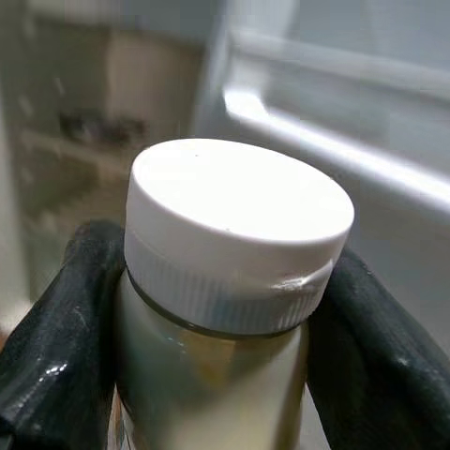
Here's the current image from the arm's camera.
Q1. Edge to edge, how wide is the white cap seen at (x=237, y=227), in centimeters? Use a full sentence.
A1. A grasp on the white cap seen at (x=237, y=227) requires a jaw opening of about 3.5 centimeters.

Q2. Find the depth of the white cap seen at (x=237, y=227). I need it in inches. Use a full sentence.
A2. The distance between the lens and the white cap seen at (x=237, y=227) is 2.2 inches.

